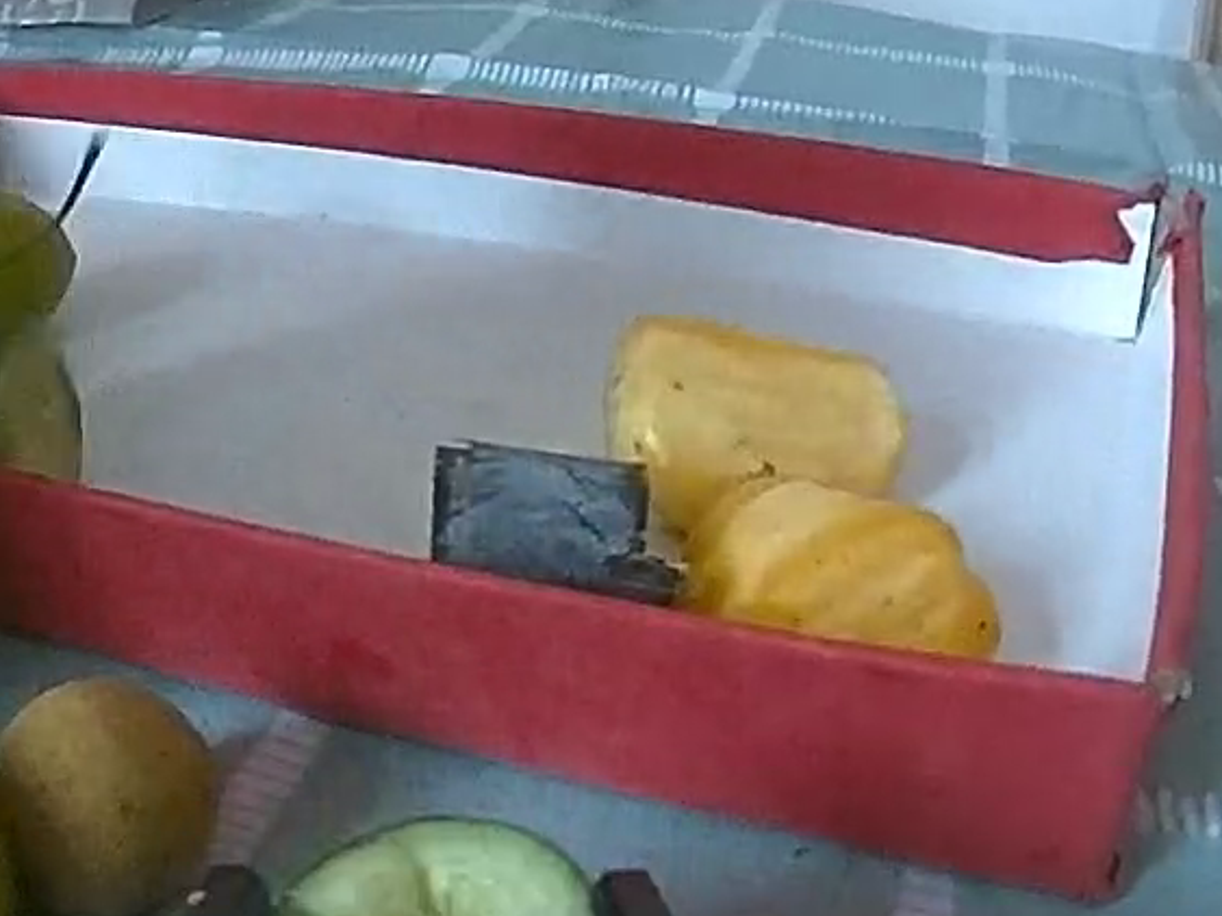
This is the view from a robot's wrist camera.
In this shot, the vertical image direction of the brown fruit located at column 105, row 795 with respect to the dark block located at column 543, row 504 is down.
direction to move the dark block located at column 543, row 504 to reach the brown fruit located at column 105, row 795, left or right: left
